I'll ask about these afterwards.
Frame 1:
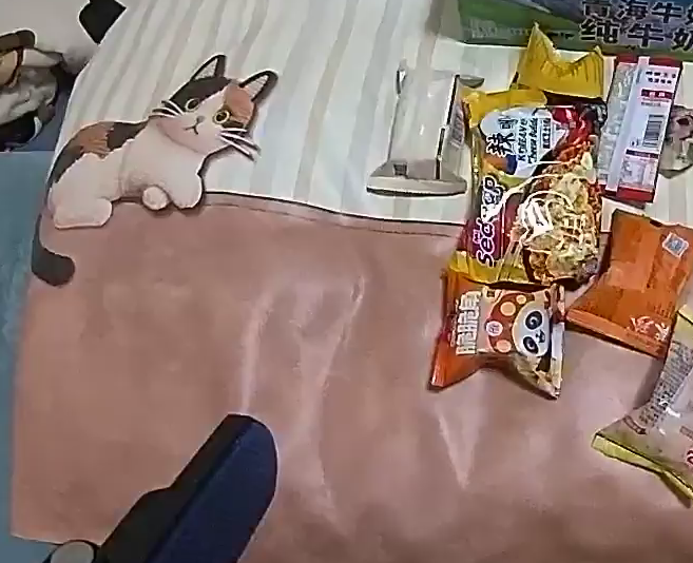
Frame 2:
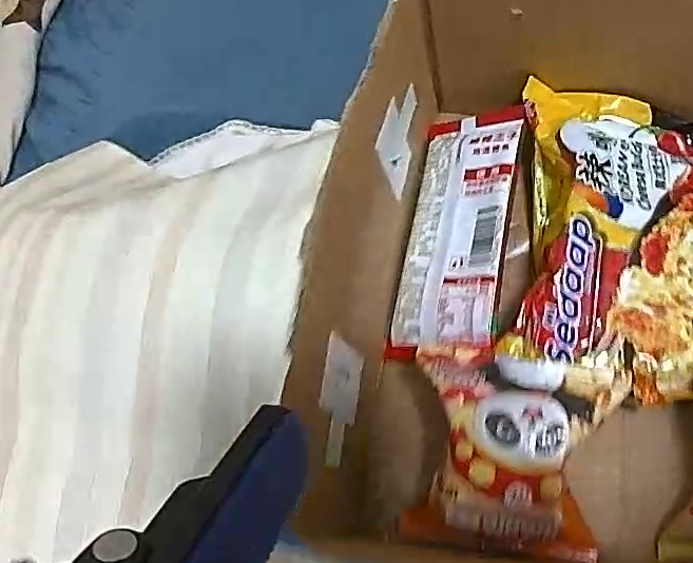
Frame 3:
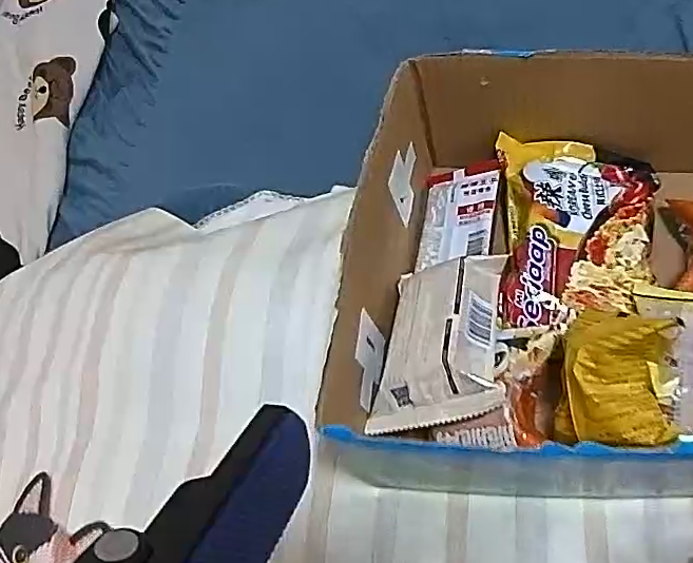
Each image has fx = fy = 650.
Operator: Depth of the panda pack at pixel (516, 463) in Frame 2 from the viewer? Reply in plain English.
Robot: The panda pack at pixel (516, 463) in Frame 2 sits 9.3 inches from the camera.
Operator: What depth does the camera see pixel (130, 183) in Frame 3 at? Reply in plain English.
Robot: Pixel (130, 183) in Frame 3 has a depth from the camera of 42.6 inches.
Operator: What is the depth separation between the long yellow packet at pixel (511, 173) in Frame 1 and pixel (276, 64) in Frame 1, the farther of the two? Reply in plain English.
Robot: The depth offset of pixel (276, 64) in Frame 1 relative to the long yellow packet at pixel (511, 173) in Frame 1 is 3.0 inches.
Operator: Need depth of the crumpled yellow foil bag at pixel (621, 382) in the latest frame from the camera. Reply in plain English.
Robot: The camera sees the crumpled yellow foil bag at pixel (621, 382) in the latest frame at a depth of 12.1 inches.
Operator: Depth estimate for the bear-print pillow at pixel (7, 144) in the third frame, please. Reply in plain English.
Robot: Along the camera's viewing axis, the bear-print pillow at pixel (7, 144) in the third frame is 41.8 inches out.
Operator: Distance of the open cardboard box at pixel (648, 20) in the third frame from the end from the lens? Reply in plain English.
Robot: The distance between the camera and the open cardboard box at pixel (648, 20) in the third frame from the end comes out to 17.6 inches.
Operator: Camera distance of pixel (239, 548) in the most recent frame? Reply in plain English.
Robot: The depth of pixel (239, 548) in the most recent frame is 3.7 inches.
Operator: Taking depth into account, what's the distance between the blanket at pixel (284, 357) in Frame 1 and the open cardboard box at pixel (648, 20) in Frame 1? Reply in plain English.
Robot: A string stretched from the blanket at pixel (284, 357) in Frame 1 to the open cardboard box at pixel (648, 20) in Frame 1 would measure 15.3 inches.
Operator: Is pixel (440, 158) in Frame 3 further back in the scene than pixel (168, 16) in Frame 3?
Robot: nope
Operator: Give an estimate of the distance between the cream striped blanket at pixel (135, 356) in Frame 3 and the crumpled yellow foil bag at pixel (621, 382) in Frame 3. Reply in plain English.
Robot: The Euclidean distance from the cream striped blanket at pixel (135, 356) in Frame 3 to the crumpled yellow foil bag at pixel (621, 382) in Frame 3 measures 12.5 inches.
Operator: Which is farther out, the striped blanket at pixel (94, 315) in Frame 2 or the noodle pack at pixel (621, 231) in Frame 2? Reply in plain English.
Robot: Checking the striped blanket at pixel (94, 315) in Frame 2 against the noodle pack at pixel (621, 231) in Frame 2, the farther from the camera turns out to be the striped blanket.
